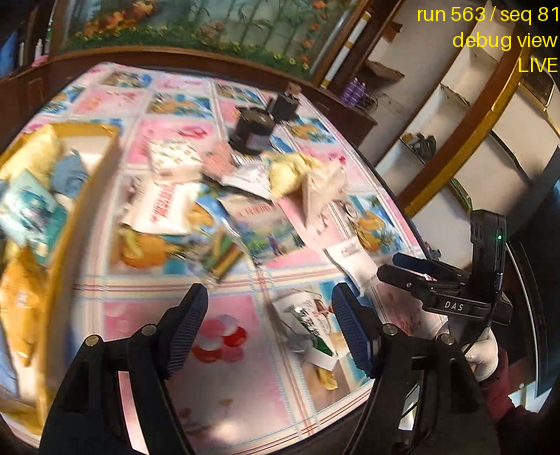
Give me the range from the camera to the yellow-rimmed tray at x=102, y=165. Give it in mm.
151 millimetres.

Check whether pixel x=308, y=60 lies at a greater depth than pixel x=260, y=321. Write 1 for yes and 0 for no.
1

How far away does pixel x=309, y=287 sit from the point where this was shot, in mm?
213 millimetres.

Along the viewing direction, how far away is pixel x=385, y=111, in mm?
1390 millimetres.

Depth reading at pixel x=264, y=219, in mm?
226 millimetres.

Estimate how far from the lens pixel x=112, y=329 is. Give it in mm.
116 millimetres.

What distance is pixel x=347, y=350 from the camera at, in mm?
182 millimetres.

